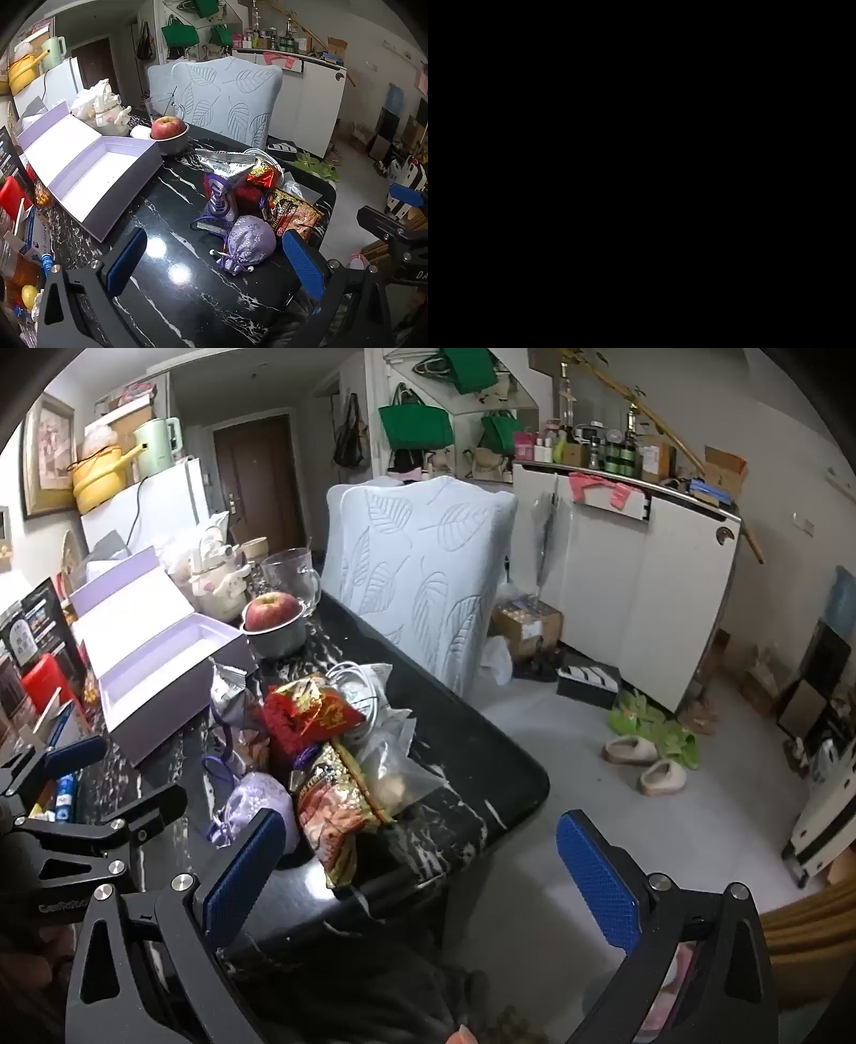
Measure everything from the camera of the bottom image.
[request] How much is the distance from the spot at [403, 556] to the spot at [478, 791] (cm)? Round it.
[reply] ~42 centimetres
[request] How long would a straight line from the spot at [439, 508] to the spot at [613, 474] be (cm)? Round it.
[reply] ~93 centimetres
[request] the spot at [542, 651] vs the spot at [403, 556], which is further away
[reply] the spot at [542, 651]
